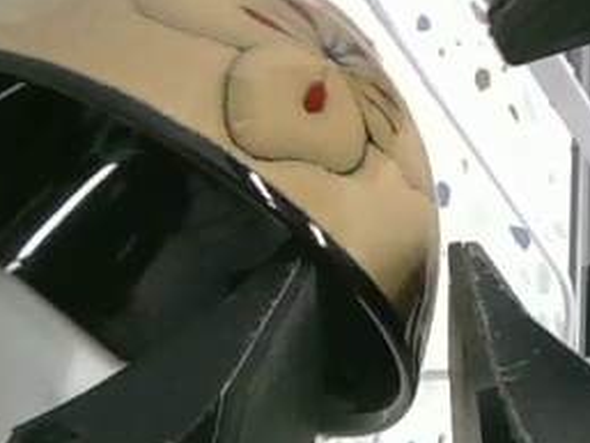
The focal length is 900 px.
Could you work out the distance between the surface at (x=412, y=148) and the surface at (x=285, y=70)?
29 mm
What is the depth value of the surface at (x=58, y=72)?
125 mm
Would you say the surface at (x=285, y=70) sits under 66 mm away from the camera? Write 1 for yes and 0 for no.
0
Of the surface at (x=141, y=226) and the surface at (x=63, y=33), which has the smaller depth?
The surface at (x=63, y=33)
